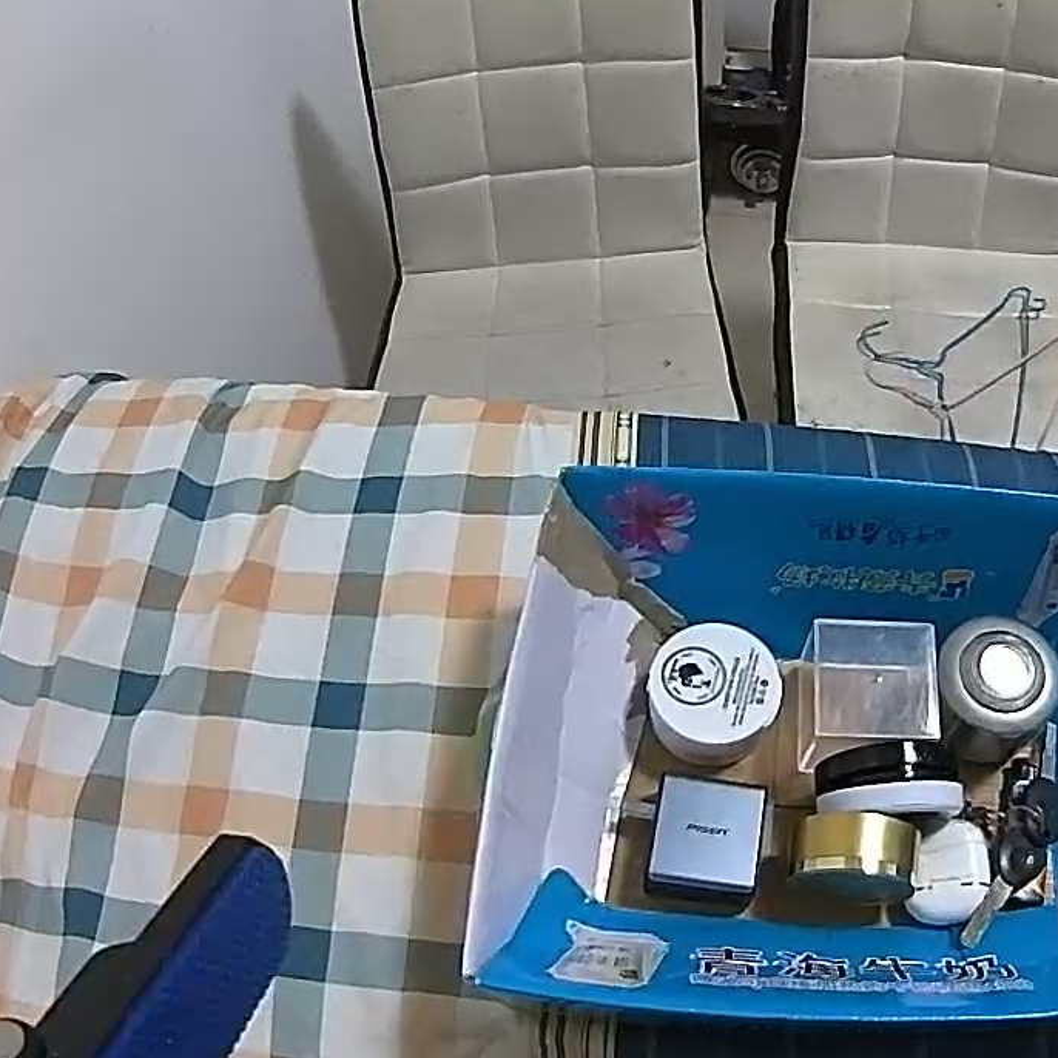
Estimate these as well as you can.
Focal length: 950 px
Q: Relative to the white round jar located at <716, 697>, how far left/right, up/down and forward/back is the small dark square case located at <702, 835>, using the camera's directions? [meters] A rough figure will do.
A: left 0.01 m, then down 0.06 m, then back 0.03 m
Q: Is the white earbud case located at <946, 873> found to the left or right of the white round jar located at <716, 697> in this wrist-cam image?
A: right
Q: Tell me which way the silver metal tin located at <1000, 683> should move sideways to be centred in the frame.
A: left
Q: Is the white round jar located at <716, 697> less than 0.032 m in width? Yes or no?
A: no
